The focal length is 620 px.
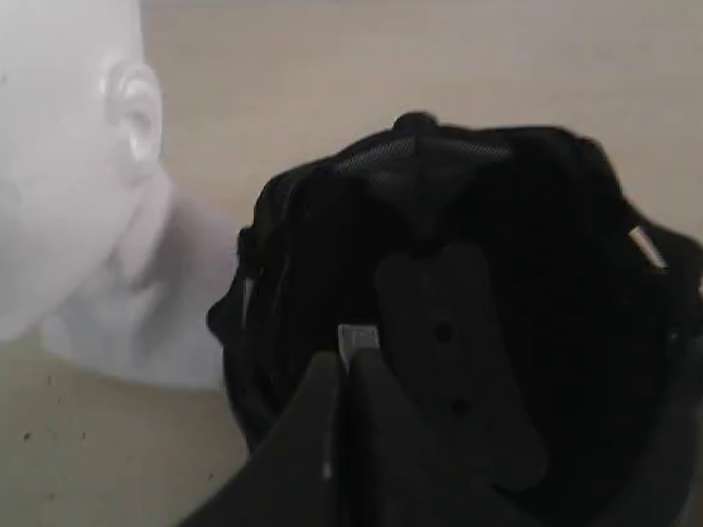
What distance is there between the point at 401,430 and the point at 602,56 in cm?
61.1

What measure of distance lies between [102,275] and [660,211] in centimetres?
40.9

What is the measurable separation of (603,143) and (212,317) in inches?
15.22

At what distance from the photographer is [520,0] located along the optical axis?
0.673 metres

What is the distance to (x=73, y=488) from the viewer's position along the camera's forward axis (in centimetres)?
44.2

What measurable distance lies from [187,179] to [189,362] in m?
0.229

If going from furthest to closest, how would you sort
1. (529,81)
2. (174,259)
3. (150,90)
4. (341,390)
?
(529,81) > (174,259) > (150,90) > (341,390)

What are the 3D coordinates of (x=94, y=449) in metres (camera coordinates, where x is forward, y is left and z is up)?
(0.456, 0.184, -0.133)

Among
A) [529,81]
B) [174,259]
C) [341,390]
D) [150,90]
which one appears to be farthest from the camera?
[529,81]

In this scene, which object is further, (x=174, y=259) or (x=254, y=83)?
(x=254, y=83)

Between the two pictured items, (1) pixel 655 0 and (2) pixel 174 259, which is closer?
(2) pixel 174 259

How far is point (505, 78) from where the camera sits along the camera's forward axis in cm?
60.6

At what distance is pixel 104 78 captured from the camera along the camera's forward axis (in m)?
0.262

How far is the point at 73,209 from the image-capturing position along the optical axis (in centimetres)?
27.7

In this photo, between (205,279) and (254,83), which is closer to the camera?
(205,279)

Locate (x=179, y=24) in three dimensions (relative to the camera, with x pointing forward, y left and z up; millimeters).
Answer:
(755, 212, 295)

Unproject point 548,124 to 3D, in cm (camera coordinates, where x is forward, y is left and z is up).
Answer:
(56.2, -17.9, 12.7)

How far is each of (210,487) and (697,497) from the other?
0.300 m

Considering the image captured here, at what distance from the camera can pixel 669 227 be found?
480 mm

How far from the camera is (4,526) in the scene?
435mm

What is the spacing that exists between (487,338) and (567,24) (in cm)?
38.8

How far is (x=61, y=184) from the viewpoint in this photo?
26.4 centimetres

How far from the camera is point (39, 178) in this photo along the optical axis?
253 mm
